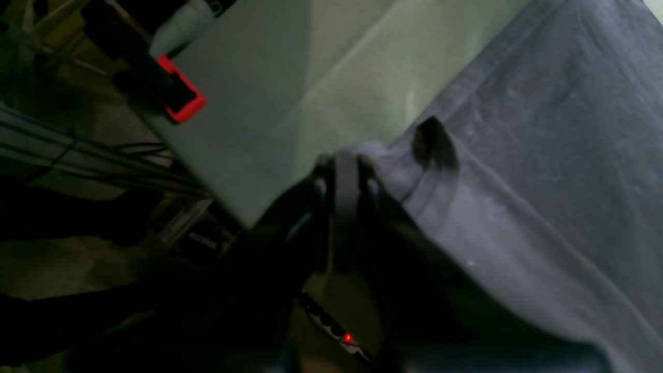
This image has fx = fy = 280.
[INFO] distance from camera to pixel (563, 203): 19.1 cm
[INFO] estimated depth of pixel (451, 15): 22.3 cm
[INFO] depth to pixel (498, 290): 18.1 cm
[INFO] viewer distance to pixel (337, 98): 21.5 cm
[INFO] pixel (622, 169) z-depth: 19.4 cm
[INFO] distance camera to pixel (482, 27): 21.9 cm
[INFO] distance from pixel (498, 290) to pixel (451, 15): 20.9 cm
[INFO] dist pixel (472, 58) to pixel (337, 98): 10.8 cm
